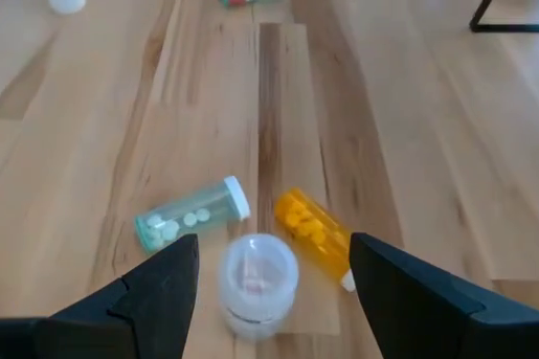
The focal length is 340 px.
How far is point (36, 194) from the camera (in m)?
0.218
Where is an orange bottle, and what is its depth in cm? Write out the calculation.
Pixel: (317, 232)
Opposite edges: (304, 256), (336, 220)
Span in the image = √((336 - 304)² + (256 - 220)²) = 48 px
Physical span ≈ 2.8 cm
Distance = focal length × physical span / span in the image = 340 × 2.8 / 48 = 19.8 cm
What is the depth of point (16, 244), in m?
0.199
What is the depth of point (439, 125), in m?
0.250
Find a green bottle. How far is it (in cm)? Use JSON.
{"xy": [193, 222], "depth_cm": 20.0}
